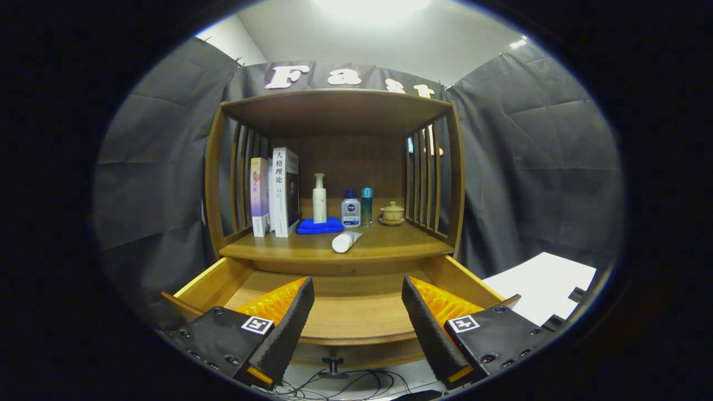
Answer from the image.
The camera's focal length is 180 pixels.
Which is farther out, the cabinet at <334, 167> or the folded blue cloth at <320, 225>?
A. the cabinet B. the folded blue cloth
A
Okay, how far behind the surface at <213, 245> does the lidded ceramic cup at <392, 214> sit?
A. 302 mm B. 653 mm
A
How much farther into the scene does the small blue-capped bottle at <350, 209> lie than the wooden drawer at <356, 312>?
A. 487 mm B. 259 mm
B
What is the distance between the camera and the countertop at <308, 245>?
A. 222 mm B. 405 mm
B
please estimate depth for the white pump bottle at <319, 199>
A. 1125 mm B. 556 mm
B
